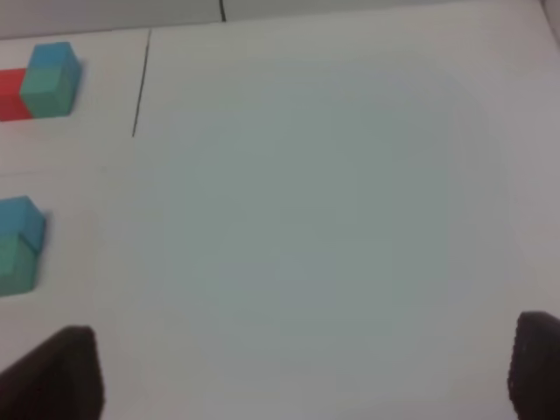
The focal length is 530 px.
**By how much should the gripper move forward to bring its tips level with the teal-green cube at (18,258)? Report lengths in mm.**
304mm ahead.

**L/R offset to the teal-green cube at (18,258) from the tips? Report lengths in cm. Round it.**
Roughly 21cm to the left.

